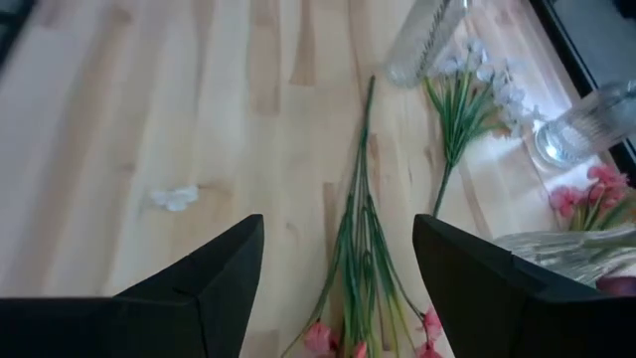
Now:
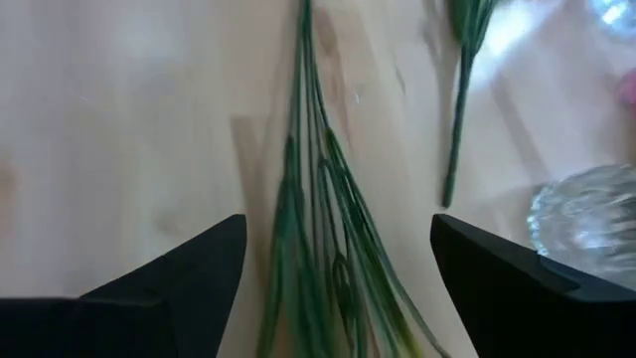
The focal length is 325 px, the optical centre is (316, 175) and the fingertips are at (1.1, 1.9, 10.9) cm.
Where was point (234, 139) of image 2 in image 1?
[323, 192]
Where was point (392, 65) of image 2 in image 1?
[407, 167]
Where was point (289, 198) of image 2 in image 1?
[347, 221]
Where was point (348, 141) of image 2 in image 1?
[378, 201]
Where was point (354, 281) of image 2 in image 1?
[372, 264]
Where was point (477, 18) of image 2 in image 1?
[456, 147]
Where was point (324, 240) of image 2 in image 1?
[360, 243]
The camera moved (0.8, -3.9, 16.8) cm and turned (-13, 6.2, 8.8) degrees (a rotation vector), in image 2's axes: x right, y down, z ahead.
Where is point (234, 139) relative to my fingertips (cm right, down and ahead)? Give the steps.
Match in image 1: (323, 192)
Lens distortion: small
Corrected for the turn = (323, 192) rotated by (13, -6.2, -8.8) degrees = (284, 119)
Disparity in x = 284 - 234 = 50 px
Pixels from centre = 284 - 316 = -32 px
Depth = (focal length · move right - pixels from centre · move ahead) / disparity = (325 · 0.8 - (-32) · 16.8) / 50 = (260 - (-537.6)) / 50 = 797.6 / 50 = 16.0 cm
Right of the camera = (x - centre x) · depth / focal length = (234 - 316) · 16.0 / 325 = -4.0 cm
Down from the camera = (y - centre y) · depth / focal length = (139 - 175) · 16.0 / 325 = -1.8 cm
Offset = (right, down, depth) - fingertips = (-4.0, -1.8, 16.0) - (1.1, 1.9, 10.9) = (-5.1, -3.7, 5.1) cm
Would closing now pinch that exact spot? no
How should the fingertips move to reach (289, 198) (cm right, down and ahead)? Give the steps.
Match in image 1: (347, 221)
Lens distortion: small
Corrected for the turn = (347, 221) rotated by (13, -6.2, -8.8) degrees = (313, 145)
Disparity in y = 145 - 198 = -53 px
Pixels from centre = 145 - 175 = -30 px
Depth = (focal length · move down - pixels from centre · move ahead) / disparity = (325 · (-3.9) - (-30) · 16.8) / (-53) = (-1267.5 - (-504)) / (-53) = -763.5 / (-53) = 14.4 cm
Right of the camera = (x - centre x) · depth / focal length = (289 - 316) · 14.4 / 325 = -1.2 cm
Down from the camera = (y - centre y) · depth / focal length = (198 - 175) · 14.4 / 325 = 1.0 cm
Offset = (right, down, depth) - fingertips = (-1.2, 1.0, 14.4) - (1.1, 1.9, 10.9) = (-2.3, -0.9, 3.5) cm
Would closing now pinch that exact spot? no
